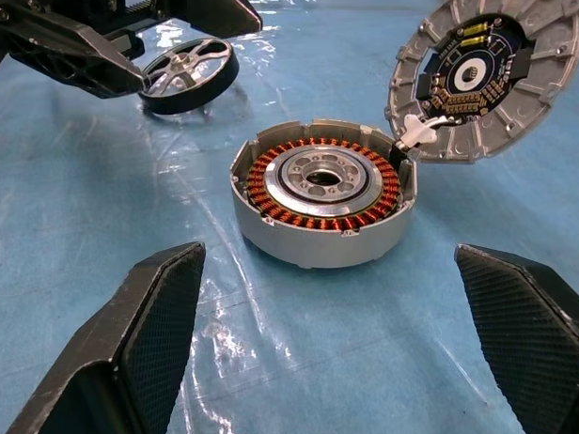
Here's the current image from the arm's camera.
From where the picture was taken, the spot at pixel (x=244, y=131) is about 26 cm away.
Along the camera's viewing axis, the housing located at (x=321, y=202) is 16 cm out.
Seen from the camera, the spoked rotor located at (x=189, y=73) lies further off than the spot at pixel (x=369, y=212) by about 12 cm.
The housing located at (x=321, y=202) and the spoked rotor located at (x=189, y=73) sit about 18 cm from each other.
The distance between the lens and the spot at pixel (x=76, y=266) is 17 cm.
Between the spot at pixel (x=340, y=333) and the spot at pixel (x=340, y=158), the greater distance from the camera belongs to the spot at pixel (x=340, y=158).
